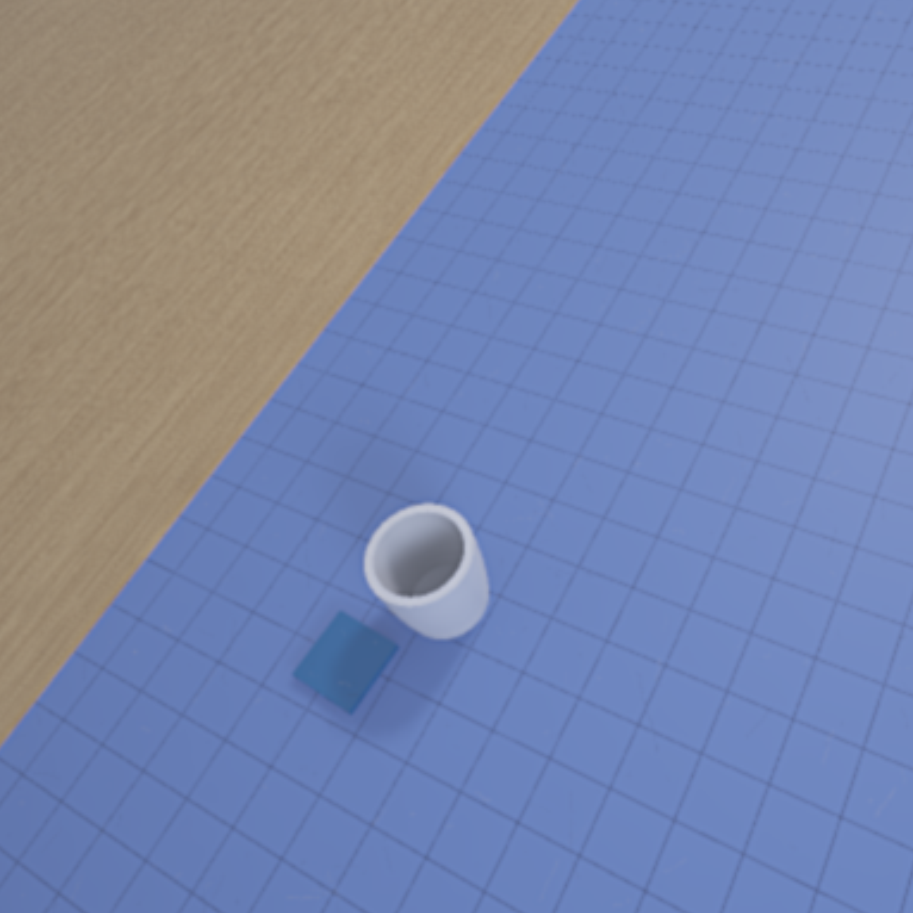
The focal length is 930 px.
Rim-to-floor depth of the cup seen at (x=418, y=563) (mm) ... 56
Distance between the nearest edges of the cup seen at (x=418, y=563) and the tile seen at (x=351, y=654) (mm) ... 13
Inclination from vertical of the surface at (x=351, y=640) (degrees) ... 90
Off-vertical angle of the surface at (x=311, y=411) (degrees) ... 90
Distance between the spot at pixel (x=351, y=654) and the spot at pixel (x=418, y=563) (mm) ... 66
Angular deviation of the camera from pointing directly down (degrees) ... 38
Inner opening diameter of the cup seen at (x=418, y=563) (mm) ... 54
